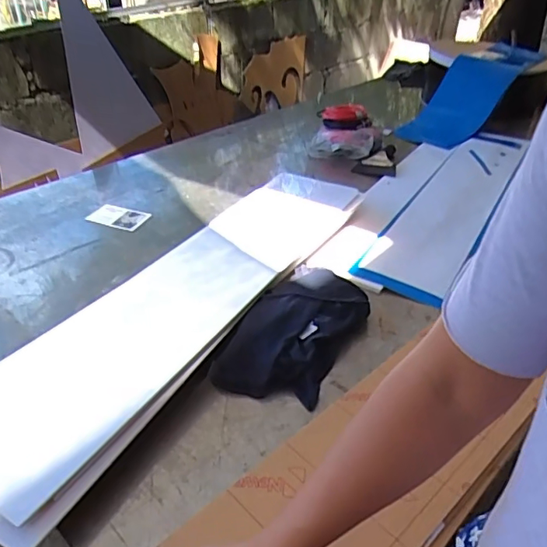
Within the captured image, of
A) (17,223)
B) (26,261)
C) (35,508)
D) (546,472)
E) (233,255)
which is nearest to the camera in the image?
(546,472)

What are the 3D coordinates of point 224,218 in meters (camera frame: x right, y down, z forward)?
(-0.107, -0.119, 1.127)

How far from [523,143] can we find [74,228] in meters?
1.338

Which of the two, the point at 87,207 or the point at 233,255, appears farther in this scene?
the point at 87,207

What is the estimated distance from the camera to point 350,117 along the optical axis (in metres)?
1.599

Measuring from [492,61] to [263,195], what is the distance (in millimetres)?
1515

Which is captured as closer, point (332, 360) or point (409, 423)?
point (409, 423)

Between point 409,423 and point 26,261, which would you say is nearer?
point 409,423

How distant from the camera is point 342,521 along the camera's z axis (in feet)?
1.381

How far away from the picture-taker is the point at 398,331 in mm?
910

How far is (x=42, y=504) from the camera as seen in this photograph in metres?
0.571

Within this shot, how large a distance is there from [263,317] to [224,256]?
184 millimetres

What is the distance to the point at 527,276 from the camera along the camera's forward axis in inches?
11.74

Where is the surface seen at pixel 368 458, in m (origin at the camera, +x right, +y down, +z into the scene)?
(0.074, 0.144, 0.402)

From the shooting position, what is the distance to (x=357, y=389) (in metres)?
0.763

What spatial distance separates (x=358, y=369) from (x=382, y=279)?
258 millimetres

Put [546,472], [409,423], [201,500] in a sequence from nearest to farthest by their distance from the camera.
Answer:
[546,472] < [409,423] < [201,500]

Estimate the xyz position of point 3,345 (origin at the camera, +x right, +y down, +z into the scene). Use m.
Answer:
(-0.465, 0.124, 0.890)

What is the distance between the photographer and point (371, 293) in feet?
3.252

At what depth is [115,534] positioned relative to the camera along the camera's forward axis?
23.94 inches

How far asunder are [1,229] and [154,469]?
2.706 ft

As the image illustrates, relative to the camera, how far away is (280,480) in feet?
2.099

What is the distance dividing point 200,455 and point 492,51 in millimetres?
2096
